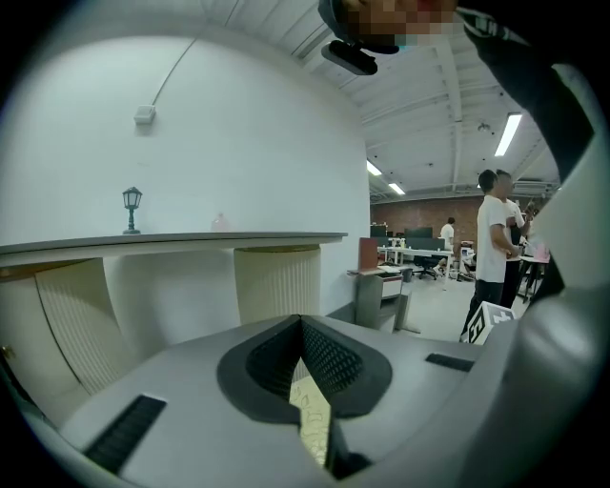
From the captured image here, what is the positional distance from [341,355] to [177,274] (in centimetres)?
73.6

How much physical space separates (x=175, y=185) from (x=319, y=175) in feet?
2.91

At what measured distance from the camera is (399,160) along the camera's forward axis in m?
2.60

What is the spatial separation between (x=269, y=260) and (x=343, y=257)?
100.7 cm

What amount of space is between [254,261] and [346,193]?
3.700 feet

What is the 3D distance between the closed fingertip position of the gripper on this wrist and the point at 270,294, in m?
0.27

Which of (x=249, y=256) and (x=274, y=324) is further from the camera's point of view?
(x=249, y=256)

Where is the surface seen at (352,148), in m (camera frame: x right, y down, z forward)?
(0.505, -0.972, 1.274)

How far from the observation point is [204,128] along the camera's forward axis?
1.675 feet

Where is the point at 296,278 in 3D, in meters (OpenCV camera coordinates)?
(-0.015, 0.092, 0.364)

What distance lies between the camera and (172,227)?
48.7 centimetres

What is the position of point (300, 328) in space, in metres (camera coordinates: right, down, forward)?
(-0.002, 0.065, 0.101)

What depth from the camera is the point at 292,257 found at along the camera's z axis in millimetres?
355

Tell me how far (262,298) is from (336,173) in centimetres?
112.8

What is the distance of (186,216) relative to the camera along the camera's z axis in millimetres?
520

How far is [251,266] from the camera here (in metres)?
0.35

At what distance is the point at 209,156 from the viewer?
21.70 inches

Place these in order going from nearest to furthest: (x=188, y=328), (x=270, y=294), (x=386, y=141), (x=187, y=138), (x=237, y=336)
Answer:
(x=237, y=336) → (x=270, y=294) → (x=187, y=138) → (x=188, y=328) → (x=386, y=141)

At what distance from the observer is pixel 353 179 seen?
1.29 metres

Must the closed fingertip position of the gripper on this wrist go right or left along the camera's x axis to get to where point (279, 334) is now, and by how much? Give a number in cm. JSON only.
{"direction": "left", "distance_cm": 2.3}

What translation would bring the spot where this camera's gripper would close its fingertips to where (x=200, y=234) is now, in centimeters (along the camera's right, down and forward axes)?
(-15.6, -6.5, 7.3)

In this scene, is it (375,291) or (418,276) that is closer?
(375,291)

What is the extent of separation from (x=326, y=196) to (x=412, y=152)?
2.79 meters

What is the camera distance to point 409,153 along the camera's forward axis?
2.29m

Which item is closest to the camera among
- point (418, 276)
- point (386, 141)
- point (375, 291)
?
point (375, 291)

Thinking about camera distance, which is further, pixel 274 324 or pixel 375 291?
pixel 375 291

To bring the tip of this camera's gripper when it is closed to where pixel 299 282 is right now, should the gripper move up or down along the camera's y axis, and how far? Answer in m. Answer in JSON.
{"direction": "down", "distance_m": 0.050}
